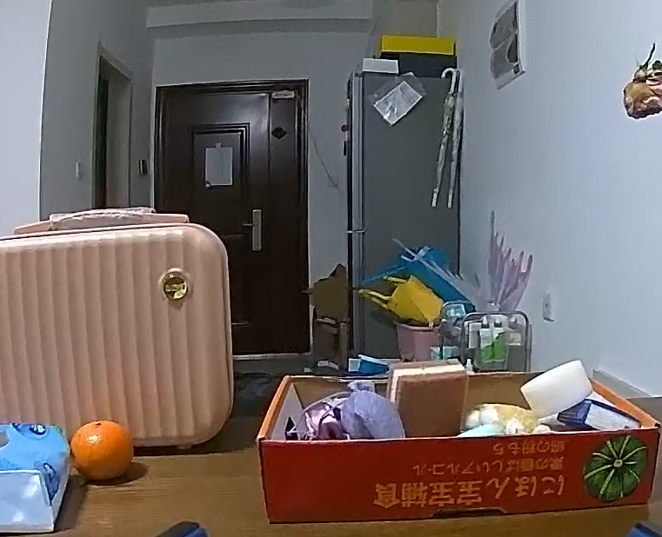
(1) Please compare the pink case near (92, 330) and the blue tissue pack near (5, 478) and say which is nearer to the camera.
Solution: The blue tissue pack
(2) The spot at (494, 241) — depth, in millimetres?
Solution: 2721 millimeters
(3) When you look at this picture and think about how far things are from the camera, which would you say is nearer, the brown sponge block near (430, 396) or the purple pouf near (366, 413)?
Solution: The purple pouf
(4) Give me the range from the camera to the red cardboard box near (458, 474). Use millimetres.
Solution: 480 millimeters
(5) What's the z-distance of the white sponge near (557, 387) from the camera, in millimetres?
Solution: 532 millimeters
